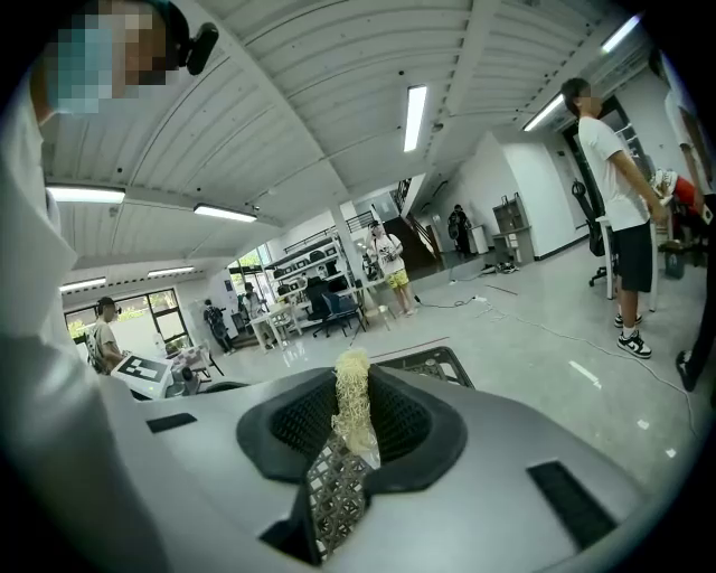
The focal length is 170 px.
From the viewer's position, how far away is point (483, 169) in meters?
2.85

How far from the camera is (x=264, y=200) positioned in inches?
112.86

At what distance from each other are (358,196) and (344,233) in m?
0.96

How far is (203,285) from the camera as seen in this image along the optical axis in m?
4.35

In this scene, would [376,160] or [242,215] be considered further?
[376,160]

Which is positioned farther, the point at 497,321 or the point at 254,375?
the point at 254,375

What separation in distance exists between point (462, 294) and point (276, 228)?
14.802 feet

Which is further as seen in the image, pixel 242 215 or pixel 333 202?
pixel 333 202

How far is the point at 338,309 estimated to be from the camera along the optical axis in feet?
9.53

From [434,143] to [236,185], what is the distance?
357.0cm

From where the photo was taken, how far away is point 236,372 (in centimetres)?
260.1

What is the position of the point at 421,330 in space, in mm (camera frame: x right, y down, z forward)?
(838, 595, 2034)

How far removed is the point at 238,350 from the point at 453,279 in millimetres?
5825

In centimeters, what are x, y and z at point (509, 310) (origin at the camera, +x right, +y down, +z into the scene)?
(175.0, 30.2, 151.9)

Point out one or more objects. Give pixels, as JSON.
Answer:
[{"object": "sponge", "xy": [352, 375]}]

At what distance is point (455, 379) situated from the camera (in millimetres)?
379

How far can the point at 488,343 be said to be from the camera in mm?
1257

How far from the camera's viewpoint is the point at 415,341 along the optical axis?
6.021 ft
